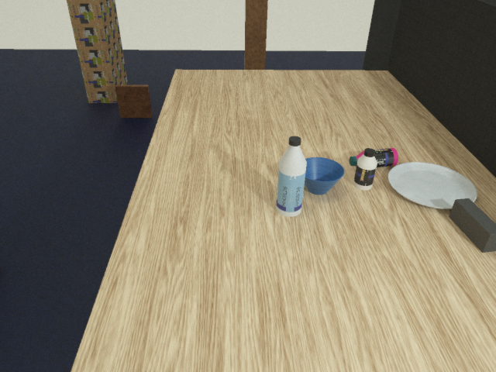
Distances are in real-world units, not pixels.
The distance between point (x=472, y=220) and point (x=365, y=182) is 29 cm.
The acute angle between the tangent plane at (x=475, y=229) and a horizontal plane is 90 deg.
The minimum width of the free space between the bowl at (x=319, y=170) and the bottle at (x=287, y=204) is 3 cm.
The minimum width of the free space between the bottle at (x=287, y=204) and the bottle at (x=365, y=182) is 20 cm.
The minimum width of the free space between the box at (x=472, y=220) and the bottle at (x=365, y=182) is 22 cm.
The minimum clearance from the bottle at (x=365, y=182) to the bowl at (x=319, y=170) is 5 cm.
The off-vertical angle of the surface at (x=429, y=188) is 90 deg.
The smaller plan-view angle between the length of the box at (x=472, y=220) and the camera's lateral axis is 80 deg.
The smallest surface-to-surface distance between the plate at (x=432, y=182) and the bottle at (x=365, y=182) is 5 cm.
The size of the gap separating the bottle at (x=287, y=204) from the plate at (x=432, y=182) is 29 cm.
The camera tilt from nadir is 56 deg.
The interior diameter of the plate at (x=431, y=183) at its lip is 24 cm.
